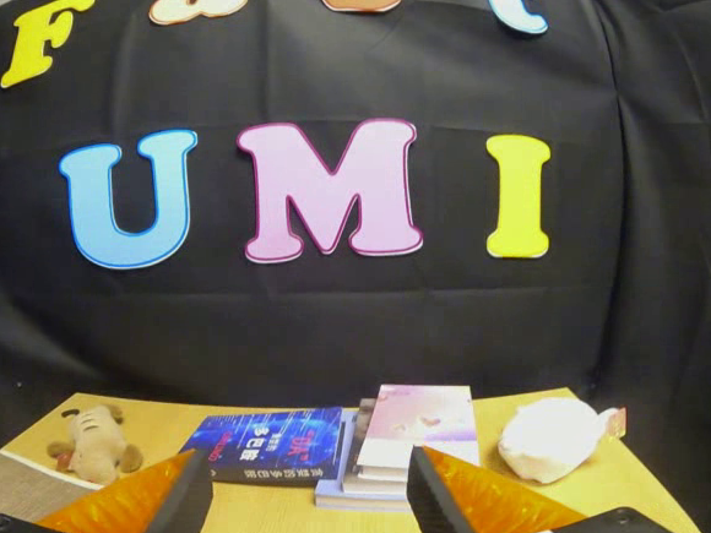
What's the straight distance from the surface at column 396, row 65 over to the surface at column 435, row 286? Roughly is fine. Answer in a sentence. The surface at column 435, row 286 lies at a distance from the surface at column 396, row 65 of about 21 in.
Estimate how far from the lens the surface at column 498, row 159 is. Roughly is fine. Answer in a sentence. The distance between the lens and the surface at column 498, row 159 is 32 in.
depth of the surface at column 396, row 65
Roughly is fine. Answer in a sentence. Along the camera's viewing axis, the surface at column 396, row 65 is 30 in out.
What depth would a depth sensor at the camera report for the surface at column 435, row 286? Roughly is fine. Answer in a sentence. Seen from the camera, the surface at column 435, row 286 lies at a depth of 32 in.
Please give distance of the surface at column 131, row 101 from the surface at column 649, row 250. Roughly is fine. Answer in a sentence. In the real scene, the surface at column 131, row 101 and the surface at column 649, row 250 are separated by 50 in, point to point.
